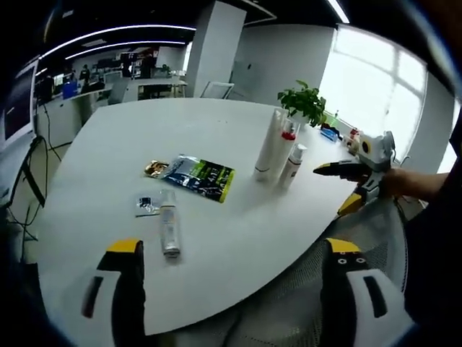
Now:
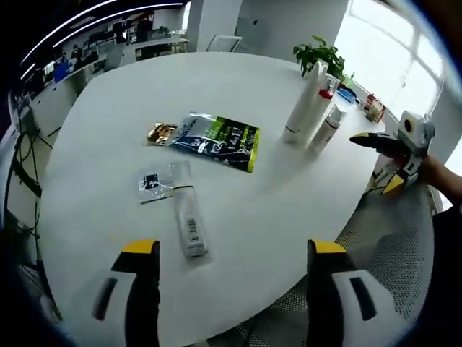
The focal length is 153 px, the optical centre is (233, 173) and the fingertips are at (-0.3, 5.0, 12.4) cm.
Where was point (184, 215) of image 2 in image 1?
[166, 224]
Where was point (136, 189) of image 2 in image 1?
[132, 206]
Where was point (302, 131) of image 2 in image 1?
[270, 170]
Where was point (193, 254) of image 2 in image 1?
[170, 252]
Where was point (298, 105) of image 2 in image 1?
[263, 148]
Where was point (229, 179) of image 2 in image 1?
[205, 207]
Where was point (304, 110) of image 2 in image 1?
[269, 152]
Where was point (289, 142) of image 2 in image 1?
[260, 180]
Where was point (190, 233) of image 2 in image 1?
[169, 237]
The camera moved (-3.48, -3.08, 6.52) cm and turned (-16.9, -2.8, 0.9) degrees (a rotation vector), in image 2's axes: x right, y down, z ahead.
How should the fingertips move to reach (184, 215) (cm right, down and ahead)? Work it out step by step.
Match in image 1: (166, 224)
Lens distortion: too large to triangulate
Depth ≈ 16.0 cm
Right of the camera ≈ -5.6 cm
Down from the camera ≈ 4.7 cm
From the fingertips = (right, down, depth) - fingertips = (-5.6, 4.7, 16.0) - (-0.3, 5.0, 12.4) = (-5.3, -0.3, 3.6) cm
Between the fingers? no
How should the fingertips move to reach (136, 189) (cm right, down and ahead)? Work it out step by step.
Match in image 1: (132, 206)
Lens distortion: too large to triangulate
Depth ≈ 19.3 cm
Right of the camera ≈ -14.6 cm
Down from the camera ≈ 2.3 cm
From the fingertips = (right, down, depth) - fingertips = (-14.6, 2.3, 19.3) - (-0.3, 5.0, 12.4) = (-14.3, -2.7, 6.9) cm
Between the fingers? no
